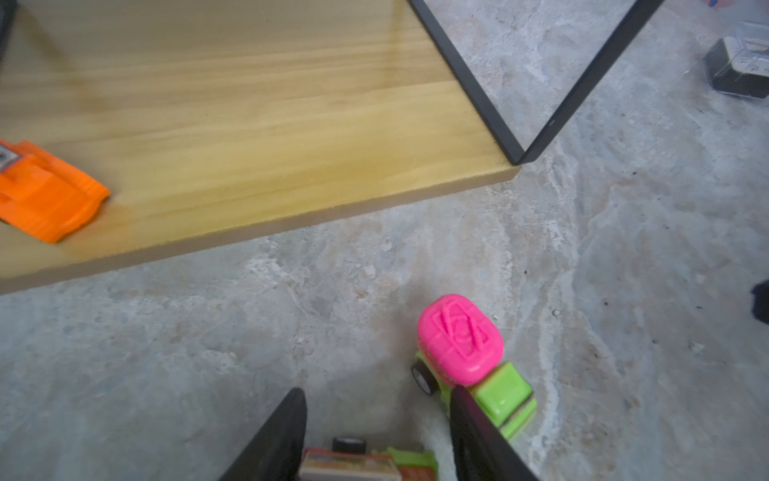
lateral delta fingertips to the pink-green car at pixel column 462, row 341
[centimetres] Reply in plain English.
The horizontal offset in the image from the tool tip to the pink-green car at pixel column 462, row 341 is 3.0 cm to the right.

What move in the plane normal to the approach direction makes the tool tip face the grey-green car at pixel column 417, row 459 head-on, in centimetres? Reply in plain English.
Getting the TCP in line with the grey-green car at pixel column 417, row 459 takes 1.5 cm to the right and 2.0 cm down.

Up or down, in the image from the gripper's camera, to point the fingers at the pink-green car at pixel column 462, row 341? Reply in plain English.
For the fingers to point right at the pink-green car at pixel column 462, row 341, the wrist-cam view says move up.

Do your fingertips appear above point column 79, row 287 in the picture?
No.

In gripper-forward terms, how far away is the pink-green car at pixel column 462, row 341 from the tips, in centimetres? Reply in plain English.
The axial distance from the jaws to the pink-green car at pixel column 462, row 341 is 0.8 cm.

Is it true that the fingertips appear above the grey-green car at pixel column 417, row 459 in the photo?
Yes.

